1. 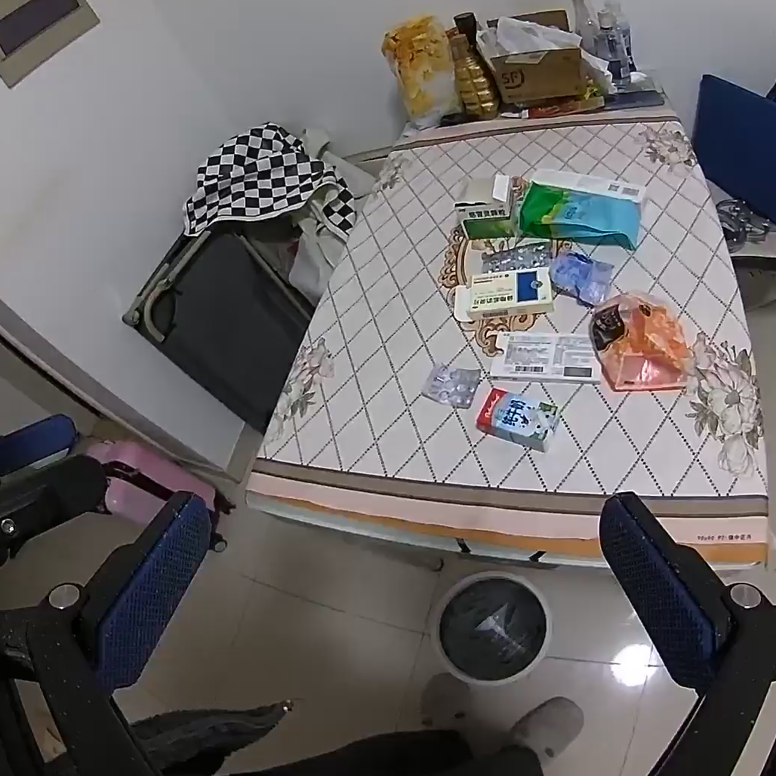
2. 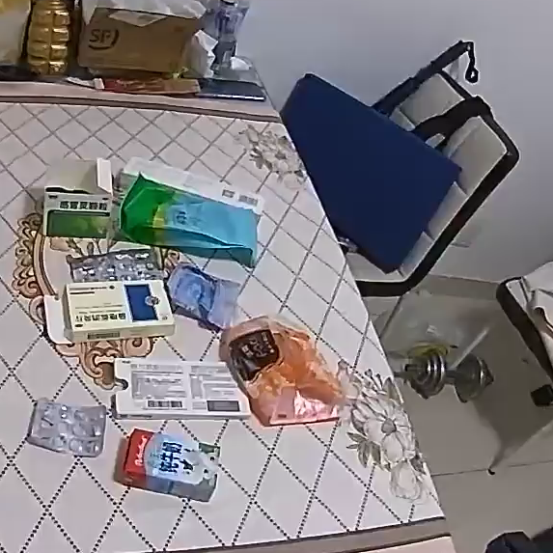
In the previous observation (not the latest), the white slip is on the right.
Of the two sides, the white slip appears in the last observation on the left.
